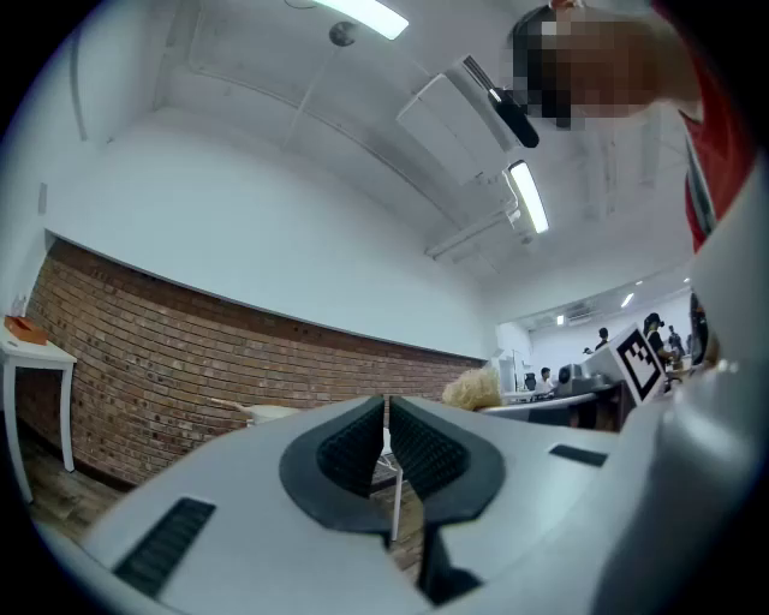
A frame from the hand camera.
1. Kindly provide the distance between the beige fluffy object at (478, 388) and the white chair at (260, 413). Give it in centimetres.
approx 123.2 cm
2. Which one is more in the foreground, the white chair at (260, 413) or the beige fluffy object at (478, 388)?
Pretty sure it's the beige fluffy object.
